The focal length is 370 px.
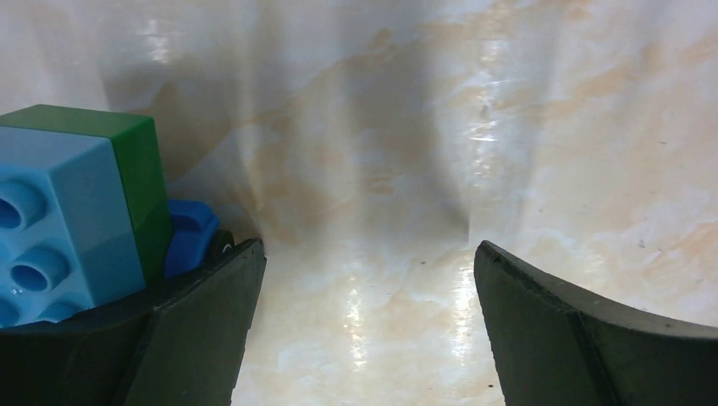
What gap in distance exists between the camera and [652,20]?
0.391 feet

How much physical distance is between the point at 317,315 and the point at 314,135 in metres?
0.089

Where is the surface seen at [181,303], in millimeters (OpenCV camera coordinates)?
(-44, 24, 86)

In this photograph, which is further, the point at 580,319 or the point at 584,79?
the point at 584,79

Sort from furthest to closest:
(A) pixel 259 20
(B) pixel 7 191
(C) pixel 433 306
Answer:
(C) pixel 433 306 > (A) pixel 259 20 > (B) pixel 7 191

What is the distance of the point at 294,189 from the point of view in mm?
141

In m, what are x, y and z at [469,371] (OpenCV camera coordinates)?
(0.059, 0.095, 0.204)

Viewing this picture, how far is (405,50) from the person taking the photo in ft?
0.389

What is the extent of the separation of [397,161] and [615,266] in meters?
0.122

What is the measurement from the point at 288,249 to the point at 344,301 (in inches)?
1.53

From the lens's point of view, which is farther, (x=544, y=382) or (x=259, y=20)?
(x=259, y=20)

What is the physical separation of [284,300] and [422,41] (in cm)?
12.3

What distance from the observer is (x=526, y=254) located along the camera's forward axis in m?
0.165

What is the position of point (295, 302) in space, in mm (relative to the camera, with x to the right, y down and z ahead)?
(-32, 46, 169)

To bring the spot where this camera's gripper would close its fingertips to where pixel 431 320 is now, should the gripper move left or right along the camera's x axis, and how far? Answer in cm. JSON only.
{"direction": "right", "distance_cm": 3.3}

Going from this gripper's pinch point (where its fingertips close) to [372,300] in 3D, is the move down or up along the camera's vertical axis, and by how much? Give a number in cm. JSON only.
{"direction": "down", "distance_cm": 2.7}

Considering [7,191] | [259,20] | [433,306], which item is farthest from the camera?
[433,306]

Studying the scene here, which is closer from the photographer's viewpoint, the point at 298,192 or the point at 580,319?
the point at 580,319

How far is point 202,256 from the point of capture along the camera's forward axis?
0.121 m

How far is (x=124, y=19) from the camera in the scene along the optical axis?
0.108 m

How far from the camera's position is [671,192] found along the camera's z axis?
0.503ft

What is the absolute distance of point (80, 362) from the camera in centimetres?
5.7

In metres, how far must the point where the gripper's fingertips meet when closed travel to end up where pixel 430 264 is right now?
0.033

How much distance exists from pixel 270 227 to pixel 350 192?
3.6 cm

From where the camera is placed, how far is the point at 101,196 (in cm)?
8.7

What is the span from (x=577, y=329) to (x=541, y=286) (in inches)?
0.81

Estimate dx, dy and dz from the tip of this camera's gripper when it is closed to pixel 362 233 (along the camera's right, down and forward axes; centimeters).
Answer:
(-0.1, -0.6, 0.4)
